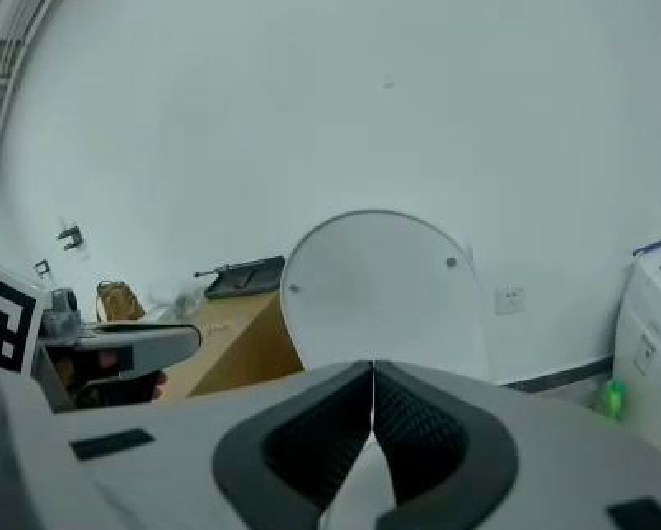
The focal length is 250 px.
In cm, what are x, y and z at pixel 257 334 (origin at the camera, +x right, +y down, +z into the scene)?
(-16.4, 15.6, 55.8)

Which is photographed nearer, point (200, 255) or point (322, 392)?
point (322, 392)

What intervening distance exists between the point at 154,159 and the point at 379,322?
0.872 meters

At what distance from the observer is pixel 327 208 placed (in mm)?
620

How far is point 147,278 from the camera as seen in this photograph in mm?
985

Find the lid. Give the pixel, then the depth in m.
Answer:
[384,296], 0.414 m

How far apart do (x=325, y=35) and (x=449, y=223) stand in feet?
1.774

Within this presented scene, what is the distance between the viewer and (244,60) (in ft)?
1.680

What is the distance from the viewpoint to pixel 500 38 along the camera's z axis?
0.326 meters

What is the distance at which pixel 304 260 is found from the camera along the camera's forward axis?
0.439 metres

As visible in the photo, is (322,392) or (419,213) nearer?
(322,392)

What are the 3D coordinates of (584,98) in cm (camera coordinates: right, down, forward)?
(56.5, -36.7, 30.8)

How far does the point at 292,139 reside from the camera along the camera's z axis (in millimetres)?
570

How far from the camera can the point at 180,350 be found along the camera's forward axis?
201 millimetres

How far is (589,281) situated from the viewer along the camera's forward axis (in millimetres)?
478

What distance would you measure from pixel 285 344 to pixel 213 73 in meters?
0.753

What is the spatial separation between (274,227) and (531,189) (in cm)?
67.1

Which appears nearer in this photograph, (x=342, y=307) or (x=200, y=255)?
(x=342, y=307)
